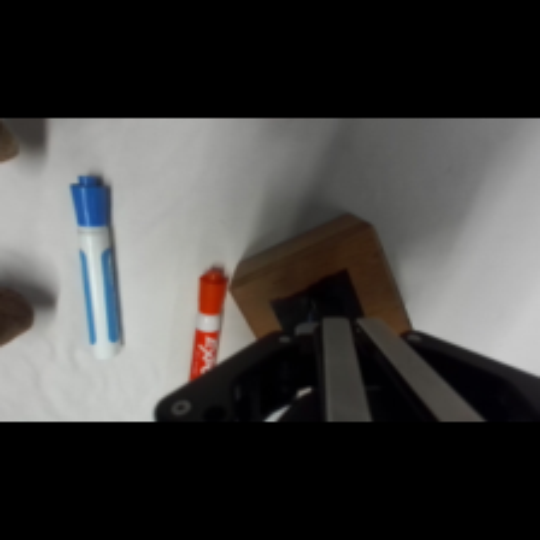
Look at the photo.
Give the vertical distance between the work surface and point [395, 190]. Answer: 0.0 cm
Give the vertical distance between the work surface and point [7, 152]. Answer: 2.5 cm
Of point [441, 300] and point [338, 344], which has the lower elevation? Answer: Point [441, 300]
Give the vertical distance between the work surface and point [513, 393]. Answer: 11.9 cm
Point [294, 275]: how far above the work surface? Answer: 4.1 cm
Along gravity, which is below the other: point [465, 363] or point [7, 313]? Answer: Point [7, 313]
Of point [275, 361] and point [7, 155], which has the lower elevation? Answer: Point [7, 155]
